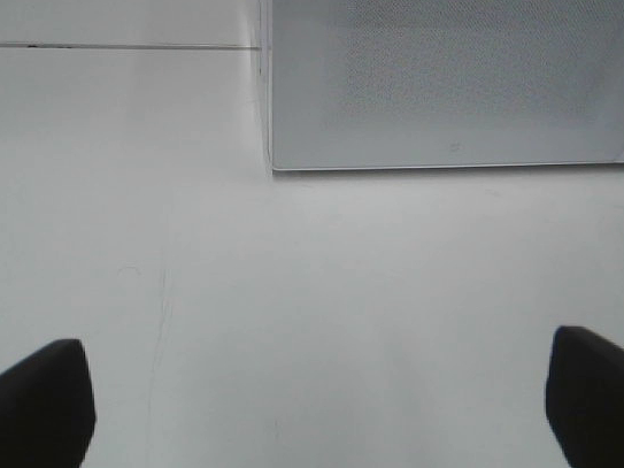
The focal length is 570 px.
How far do I shift left or right to line up with the microwave seen at (467, 76)?

right 13 cm

How far does the arm still need to advance before the fingertips are even with the microwave seen at (467, 76)?

around 40 cm

